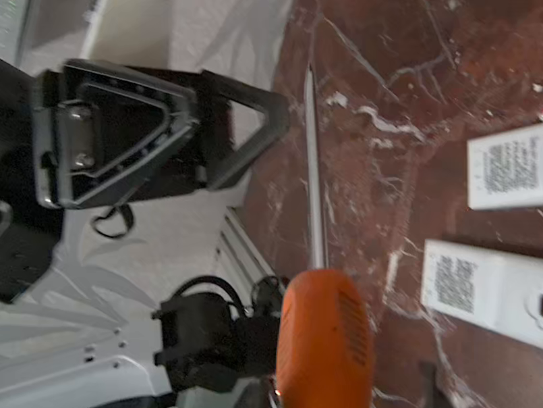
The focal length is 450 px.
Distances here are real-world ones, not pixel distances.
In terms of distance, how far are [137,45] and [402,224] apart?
26.5 centimetres

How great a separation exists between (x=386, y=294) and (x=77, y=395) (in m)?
0.304

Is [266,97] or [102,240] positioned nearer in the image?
[266,97]

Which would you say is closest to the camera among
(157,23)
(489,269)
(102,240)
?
(157,23)

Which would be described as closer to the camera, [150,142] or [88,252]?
[150,142]

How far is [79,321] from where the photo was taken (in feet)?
2.759

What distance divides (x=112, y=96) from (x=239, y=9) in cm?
56.6

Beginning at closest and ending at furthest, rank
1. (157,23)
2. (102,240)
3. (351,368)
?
(351,368) → (157,23) → (102,240)

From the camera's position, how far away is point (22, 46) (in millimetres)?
618

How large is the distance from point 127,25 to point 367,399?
0.229 m

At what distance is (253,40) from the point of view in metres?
0.760

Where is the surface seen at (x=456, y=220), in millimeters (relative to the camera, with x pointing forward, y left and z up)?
(352, -149, -12)

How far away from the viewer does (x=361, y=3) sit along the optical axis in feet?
1.664

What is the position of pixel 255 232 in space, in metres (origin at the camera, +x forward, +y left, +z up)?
(0.721, 0.018, -0.037)

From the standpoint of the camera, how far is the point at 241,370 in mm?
516

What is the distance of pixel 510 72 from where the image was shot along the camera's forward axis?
311mm

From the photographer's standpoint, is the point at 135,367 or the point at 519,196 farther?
the point at 135,367

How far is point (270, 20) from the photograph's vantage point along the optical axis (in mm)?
758

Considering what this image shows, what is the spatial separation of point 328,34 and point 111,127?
1.350ft

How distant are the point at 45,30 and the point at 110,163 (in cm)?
54.3

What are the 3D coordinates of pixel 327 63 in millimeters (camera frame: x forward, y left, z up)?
(571, -74, 170)

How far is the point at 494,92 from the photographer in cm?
32.3

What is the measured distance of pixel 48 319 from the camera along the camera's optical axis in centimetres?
82.1
